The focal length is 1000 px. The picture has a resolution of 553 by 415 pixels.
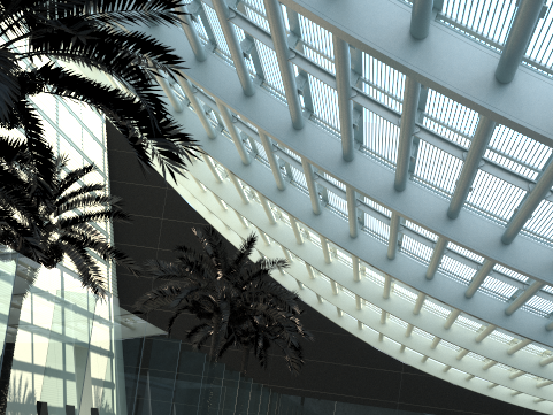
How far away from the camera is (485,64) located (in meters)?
10.2

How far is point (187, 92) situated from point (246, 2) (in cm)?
639

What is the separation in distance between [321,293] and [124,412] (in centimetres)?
1981

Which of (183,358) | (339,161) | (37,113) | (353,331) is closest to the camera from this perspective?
(339,161)

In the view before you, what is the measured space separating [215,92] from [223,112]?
2540mm

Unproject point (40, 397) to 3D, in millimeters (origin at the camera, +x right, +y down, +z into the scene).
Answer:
(-2598, 2094, 11177)

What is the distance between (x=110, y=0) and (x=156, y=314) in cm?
3099

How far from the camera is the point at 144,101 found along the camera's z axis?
1064 cm

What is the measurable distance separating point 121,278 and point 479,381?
15169 mm

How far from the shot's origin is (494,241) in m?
15.9

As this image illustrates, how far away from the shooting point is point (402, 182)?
15.7m

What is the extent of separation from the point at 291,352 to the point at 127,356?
891 inches

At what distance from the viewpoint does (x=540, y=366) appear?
27.2m

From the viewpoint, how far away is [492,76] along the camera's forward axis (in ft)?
33.4

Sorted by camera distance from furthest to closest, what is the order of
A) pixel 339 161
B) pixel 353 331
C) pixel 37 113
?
1. pixel 353 331
2. pixel 37 113
3. pixel 339 161

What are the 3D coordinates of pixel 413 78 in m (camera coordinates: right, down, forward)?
(1.40, -1.29, 10.48)

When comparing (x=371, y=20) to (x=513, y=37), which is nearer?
(x=513, y=37)

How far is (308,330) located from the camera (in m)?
40.7

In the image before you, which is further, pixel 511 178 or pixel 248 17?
pixel 248 17

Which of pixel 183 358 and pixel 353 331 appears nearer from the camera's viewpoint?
pixel 183 358

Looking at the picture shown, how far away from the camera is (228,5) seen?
13.9 m

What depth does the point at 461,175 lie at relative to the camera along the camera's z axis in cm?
1373

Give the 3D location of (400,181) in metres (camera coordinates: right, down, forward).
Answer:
(1.91, -0.40, 15.62)
